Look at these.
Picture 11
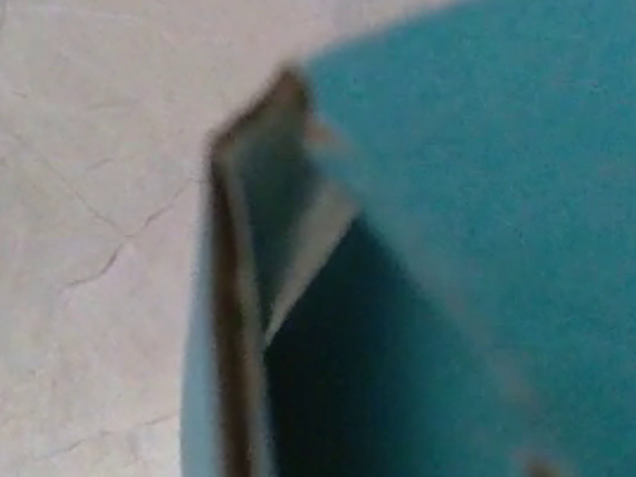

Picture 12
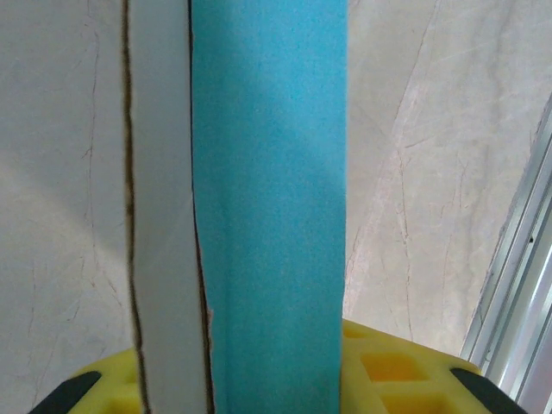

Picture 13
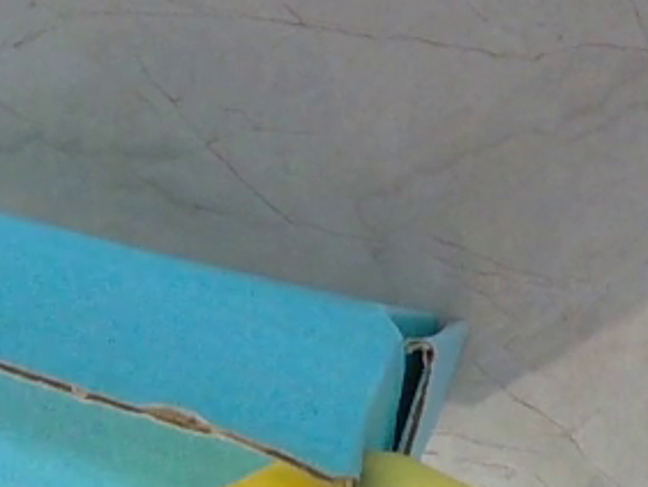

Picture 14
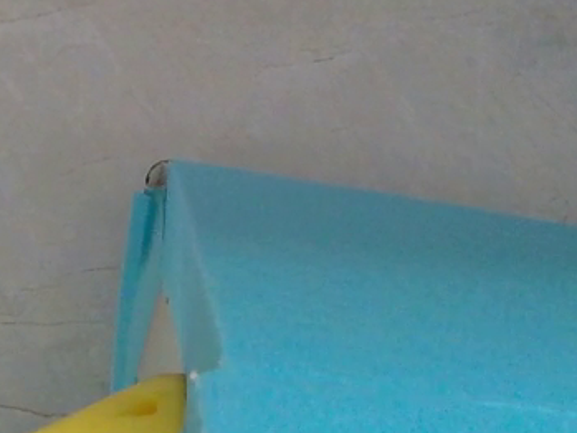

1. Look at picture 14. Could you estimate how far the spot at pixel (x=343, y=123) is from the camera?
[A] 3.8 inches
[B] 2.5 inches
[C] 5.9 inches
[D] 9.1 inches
D
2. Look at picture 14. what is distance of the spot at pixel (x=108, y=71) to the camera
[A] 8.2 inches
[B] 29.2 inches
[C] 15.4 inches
A
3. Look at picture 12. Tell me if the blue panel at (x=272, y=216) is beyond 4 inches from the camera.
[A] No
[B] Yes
A
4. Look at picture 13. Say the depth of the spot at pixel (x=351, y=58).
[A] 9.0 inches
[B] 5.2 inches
A
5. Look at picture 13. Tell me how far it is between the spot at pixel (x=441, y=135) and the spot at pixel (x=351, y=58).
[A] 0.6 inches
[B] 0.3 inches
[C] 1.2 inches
C
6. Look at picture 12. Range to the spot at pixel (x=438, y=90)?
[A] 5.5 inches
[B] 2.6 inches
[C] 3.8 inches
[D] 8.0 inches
D
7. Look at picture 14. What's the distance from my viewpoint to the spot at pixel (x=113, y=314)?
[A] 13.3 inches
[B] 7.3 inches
B
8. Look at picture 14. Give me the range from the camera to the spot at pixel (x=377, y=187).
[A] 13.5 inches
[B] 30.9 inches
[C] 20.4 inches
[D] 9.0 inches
D
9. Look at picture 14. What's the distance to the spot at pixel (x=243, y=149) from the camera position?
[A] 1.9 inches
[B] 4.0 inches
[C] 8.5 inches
C
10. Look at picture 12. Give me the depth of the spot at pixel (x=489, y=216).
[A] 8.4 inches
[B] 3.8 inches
A
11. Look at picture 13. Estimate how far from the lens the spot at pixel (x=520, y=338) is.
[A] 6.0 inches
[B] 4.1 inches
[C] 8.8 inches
C
